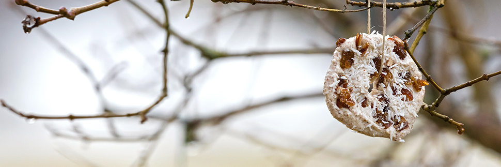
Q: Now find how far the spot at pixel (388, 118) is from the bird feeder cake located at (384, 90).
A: 2.0 cm
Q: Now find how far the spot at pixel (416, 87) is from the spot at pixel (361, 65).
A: 4.4 cm
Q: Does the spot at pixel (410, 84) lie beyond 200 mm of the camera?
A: yes
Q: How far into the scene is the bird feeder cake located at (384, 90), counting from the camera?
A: 30.3 cm
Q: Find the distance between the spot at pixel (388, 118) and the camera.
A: 30.0 cm
